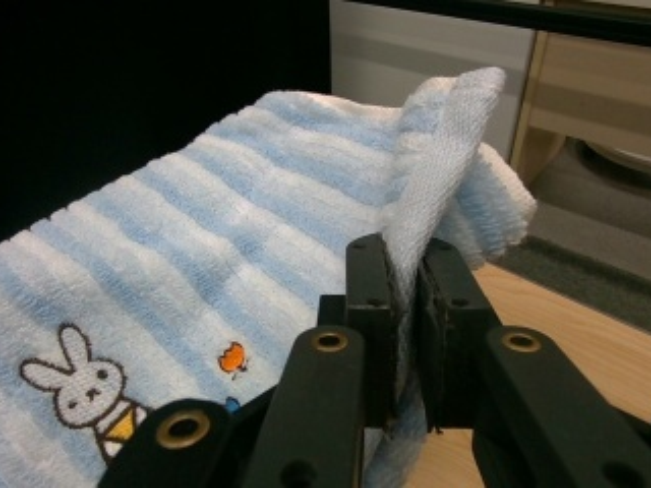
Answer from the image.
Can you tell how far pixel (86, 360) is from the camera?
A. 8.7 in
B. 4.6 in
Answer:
B
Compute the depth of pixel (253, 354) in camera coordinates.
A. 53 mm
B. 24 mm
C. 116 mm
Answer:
C
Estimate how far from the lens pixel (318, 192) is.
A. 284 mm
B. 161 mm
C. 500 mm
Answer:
B
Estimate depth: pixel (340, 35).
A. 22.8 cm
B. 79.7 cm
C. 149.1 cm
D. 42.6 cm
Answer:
C
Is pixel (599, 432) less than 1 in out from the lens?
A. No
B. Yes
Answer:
A
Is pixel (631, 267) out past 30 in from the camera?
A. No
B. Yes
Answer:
B
